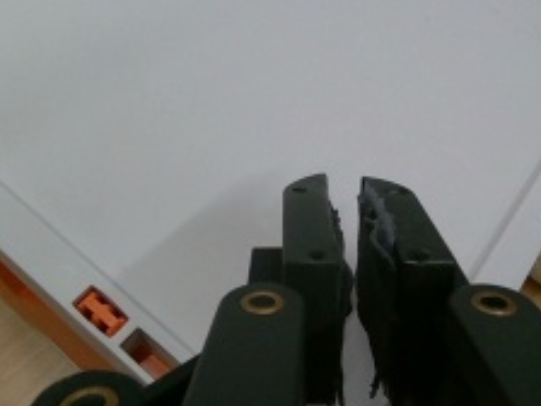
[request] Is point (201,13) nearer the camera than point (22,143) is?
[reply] nope
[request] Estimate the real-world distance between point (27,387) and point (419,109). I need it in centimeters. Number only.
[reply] 21.7
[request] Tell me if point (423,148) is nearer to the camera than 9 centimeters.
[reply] nope
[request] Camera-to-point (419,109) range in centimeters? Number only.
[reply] 13.6
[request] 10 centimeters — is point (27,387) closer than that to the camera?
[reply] nope
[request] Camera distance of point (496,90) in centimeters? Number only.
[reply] 14.3
